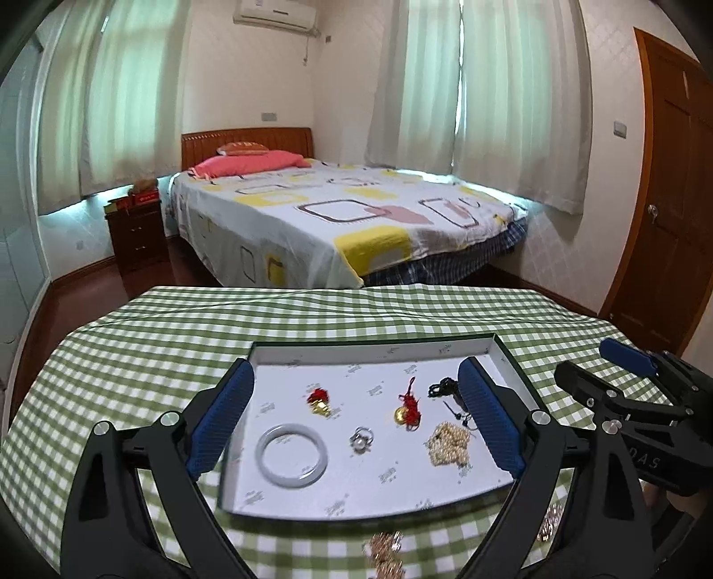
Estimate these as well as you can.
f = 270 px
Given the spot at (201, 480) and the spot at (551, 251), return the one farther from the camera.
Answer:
the spot at (551, 251)
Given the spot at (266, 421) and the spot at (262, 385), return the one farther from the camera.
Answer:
the spot at (262, 385)
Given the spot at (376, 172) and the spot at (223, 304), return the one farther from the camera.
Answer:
the spot at (376, 172)
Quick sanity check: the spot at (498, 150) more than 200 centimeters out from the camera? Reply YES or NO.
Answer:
NO
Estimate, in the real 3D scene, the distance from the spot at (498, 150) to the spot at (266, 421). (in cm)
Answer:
168.3 centimeters
